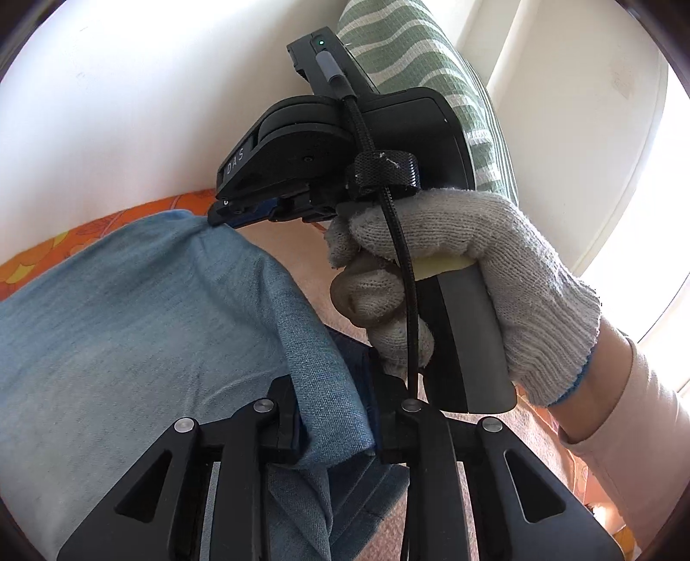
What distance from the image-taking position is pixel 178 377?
5.08 inches

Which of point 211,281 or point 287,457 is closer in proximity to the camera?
point 287,457

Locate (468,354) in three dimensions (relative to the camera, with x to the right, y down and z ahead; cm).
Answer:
(5.1, 2.6, 9.3)

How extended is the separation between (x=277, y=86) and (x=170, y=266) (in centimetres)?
29.7

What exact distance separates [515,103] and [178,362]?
1170mm

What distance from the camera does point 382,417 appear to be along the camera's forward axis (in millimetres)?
72

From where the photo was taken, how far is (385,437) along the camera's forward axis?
6.6 centimetres

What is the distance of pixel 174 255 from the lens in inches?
7.08

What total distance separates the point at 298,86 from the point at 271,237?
24.4 cm

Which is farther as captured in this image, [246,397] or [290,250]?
[290,250]

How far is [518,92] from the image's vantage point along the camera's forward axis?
614 millimetres

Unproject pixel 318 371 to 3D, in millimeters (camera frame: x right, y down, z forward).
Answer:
(-7, 27, 83)

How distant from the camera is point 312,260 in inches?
11.84

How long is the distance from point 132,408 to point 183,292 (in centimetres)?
9.0

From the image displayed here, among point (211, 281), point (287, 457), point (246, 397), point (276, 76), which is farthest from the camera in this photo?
point (276, 76)

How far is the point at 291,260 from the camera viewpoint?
0.290 m

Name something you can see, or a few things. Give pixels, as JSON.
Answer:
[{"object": "green striped fabric", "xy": [410, 52]}, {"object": "grey knit glove", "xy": [535, 288]}]

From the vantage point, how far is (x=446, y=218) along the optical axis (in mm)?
84
